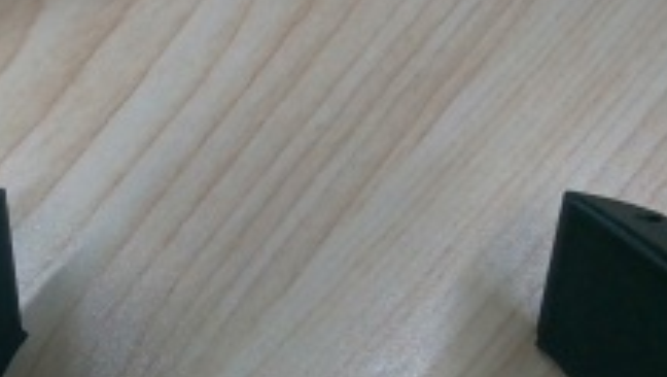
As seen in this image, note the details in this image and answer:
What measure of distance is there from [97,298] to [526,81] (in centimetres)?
8.6

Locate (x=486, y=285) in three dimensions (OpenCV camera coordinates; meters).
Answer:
(0.023, 0.015, 0.110)

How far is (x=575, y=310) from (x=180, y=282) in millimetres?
56

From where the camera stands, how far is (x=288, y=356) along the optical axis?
3.93 inches

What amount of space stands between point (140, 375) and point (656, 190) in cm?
9.1

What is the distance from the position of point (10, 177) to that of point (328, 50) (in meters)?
0.062

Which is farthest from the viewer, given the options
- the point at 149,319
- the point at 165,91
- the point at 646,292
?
the point at 165,91

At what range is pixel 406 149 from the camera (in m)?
0.120

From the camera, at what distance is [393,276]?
0.356ft

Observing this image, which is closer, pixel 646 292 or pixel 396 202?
pixel 646 292

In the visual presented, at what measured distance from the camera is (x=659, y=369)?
77 millimetres

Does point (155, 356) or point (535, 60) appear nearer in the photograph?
point (155, 356)

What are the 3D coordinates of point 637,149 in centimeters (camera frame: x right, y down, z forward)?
(5.2, -0.6, 12.7)

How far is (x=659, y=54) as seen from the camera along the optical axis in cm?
13.8

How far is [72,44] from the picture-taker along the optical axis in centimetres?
12.1

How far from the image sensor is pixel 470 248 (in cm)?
11.3

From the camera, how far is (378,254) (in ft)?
0.360

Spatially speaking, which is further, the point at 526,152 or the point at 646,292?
the point at 526,152

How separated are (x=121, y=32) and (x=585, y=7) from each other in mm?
90

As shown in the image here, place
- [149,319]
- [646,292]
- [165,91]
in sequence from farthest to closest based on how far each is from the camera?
[165,91]
[149,319]
[646,292]

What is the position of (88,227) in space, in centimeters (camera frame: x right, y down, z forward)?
(-4.0, 0.6, 10.5)

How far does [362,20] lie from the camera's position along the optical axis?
133 mm
